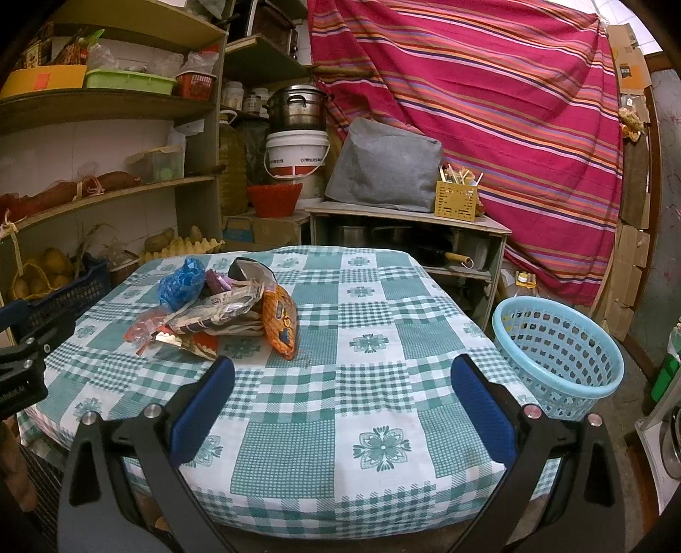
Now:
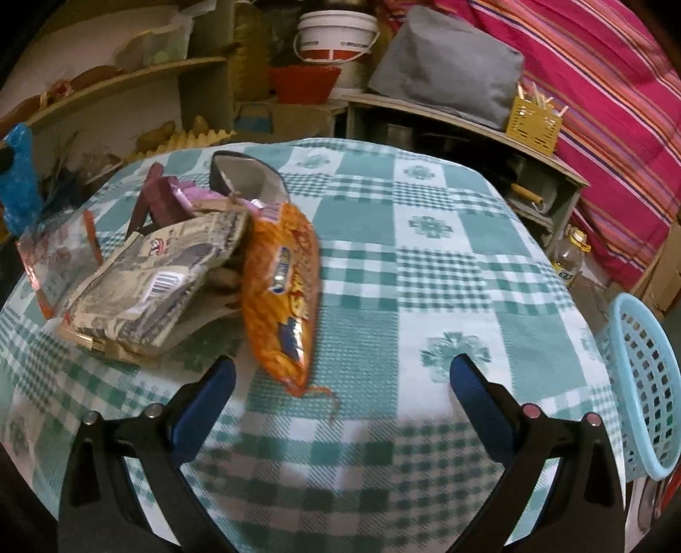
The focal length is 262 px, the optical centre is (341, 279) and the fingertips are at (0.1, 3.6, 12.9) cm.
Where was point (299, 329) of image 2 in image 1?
[289, 331]
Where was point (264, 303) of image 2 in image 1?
[272, 323]
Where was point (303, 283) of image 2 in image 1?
[289, 315]
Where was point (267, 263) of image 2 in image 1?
[272, 307]
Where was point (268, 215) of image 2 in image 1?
[270, 289]
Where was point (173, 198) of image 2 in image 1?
[218, 281]
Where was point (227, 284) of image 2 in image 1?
[253, 317]
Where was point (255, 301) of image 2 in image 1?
[268, 323]
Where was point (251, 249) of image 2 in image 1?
[265, 301]
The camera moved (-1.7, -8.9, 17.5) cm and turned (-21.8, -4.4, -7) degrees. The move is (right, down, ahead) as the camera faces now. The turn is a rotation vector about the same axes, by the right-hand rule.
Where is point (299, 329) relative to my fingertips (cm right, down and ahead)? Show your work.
Same point in image 1: (289, 331)
Lens distortion: small
Corrected for the turn = (289, 331) rotated by (21.8, 4.4, 7) degrees = (310, 225)
Disparity in y = 225 - 329 = -104 px
Pixels from centre = 225 - 279 = -54 px
Depth = (focal length * move down - pixels from centre * move ahead) / disparity = (262 * (-8.9) - (-54) * 17.5) / (-104) = (-2331.8 - (-945)) / (-104) = -1386.8 / (-104) = 13.3 cm
Right of the camera = (x - centre x) * depth / focal length = (299 - 341) * 13.3 / 262 = -2.1 cm
Down from the camera = (y - centre y) * depth / focal length = (329 - 279) * 13.3 / 262 = 2.5 cm
Offset = (right, down, depth) - fingertips = (-2.1, 2.5, 13.3) - (0.1, 3.6, 12.9) = (-2.2, -1.1, 0.4) cm
Is that point where the fingertips would close? maybe
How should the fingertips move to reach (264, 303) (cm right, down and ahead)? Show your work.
Same point in image 1: (272, 323)
Lens distortion: small
Corrected for the turn = (272, 323) rotated by (21.8, 4.4, 7) degrees = (294, 215)
Disparity in y = 215 - 303 = -88 px
Pixels from centre = 215 - 279 = -64 px
Depth = (focal length * move down - pixels from centre * move ahead) / disparity = (262 * (-8.9) - (-64) * 17.5) / (-88) = (-2331.8 - (-1120)) / (-88) = -1211.8 / (-88) = 13.8 cm
Right of the camera = (x - centre x) * depth / focal length = (264 - 341) * 13.8 / 262 = -4.1 cm
Down from the camera = (y - centre y) * depth / focal length = (303 - 279) * 13.8 / 262 = 1.3 cm
Offset = (right, down, depth) - fingertips = (-4.1, 1.3, 13.8) - (0.1, 3.6, 12.9) = (-4.2, -2.3, 0.9) cm
Is that point where the fingertips would close? no
